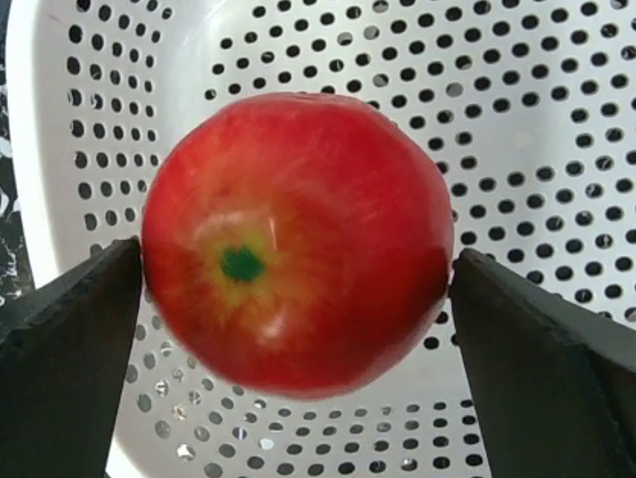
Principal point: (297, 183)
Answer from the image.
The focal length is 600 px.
Using a camera-centered coordinate system with x right, y down, z forward, where is the red apple, in cm?
(0.0, 1.2, 12.2)
